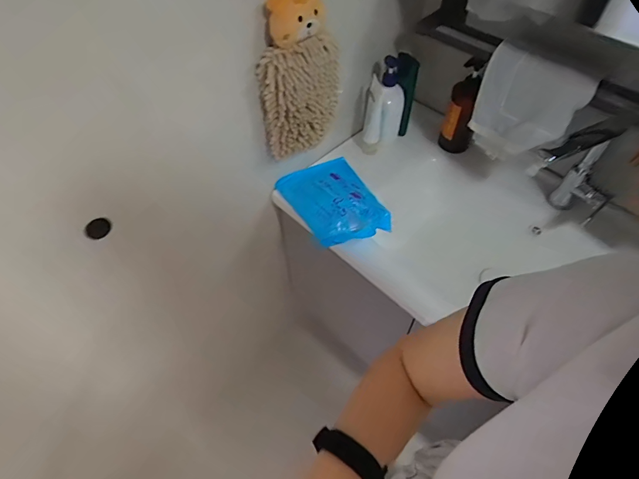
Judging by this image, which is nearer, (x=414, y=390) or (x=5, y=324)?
(x=414, y=390)

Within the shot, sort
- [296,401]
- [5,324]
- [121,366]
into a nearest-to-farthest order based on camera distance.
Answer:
[5,324], [121,366], [296,401]

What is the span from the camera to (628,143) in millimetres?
691

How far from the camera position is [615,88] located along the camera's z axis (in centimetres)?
65.8

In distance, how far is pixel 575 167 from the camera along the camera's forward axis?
2.604 feet

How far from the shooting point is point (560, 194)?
2.801 ft

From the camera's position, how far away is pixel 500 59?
28.14 inches

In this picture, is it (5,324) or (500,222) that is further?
(5,324)

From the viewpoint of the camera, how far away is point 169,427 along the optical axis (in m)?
1.39

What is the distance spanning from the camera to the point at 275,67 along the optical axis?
623mm

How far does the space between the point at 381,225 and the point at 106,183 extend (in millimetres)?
880

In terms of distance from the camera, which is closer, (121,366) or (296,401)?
(121,366)

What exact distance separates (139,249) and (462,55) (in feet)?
3.58

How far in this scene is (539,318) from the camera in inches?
10.09

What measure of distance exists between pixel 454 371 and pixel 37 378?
4.286ft

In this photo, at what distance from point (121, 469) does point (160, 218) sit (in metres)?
0.83

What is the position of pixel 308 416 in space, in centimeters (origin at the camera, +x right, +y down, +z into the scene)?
(-4.1, 67.4, 150.2)

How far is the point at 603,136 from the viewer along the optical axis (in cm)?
71.9

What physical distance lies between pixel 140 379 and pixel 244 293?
45.6cm

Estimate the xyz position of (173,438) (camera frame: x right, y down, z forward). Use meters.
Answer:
(-0.513, 0.698, 1.386)

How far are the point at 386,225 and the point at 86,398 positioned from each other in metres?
1.14

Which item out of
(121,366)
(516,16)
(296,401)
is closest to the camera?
(516,16)

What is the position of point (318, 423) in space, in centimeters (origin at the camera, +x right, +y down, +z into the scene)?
(-0.3, 69.3, 149.1)
